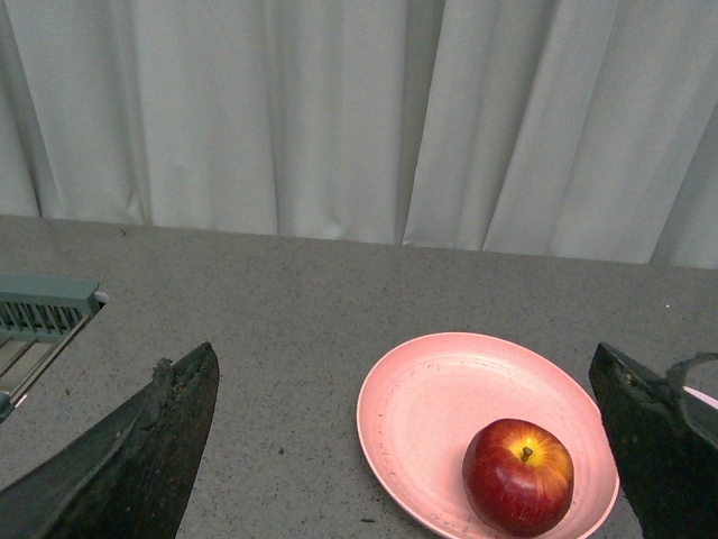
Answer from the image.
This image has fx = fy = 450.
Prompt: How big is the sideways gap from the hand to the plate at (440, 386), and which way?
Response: Roughly 2.9 in to the right for the plate.

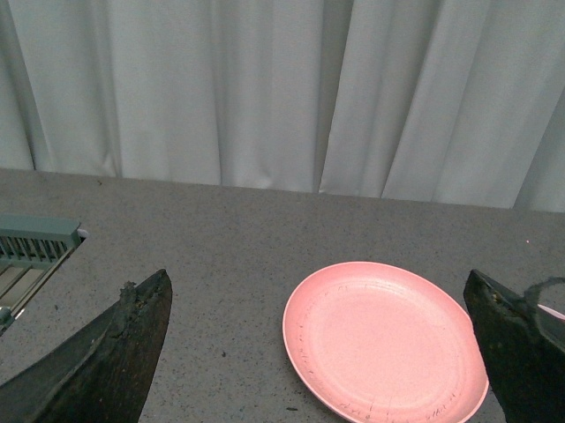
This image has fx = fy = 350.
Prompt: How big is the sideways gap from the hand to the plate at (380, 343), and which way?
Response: Roughly 4.1 in to the right for the plate.

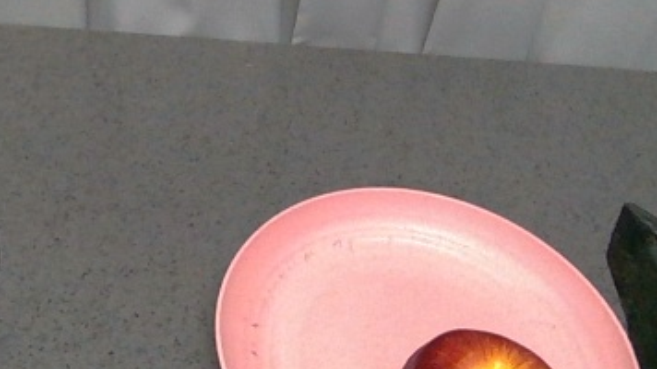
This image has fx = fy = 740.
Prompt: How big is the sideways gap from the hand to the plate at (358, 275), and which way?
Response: Roughly 2.8 in to the right for the plate.

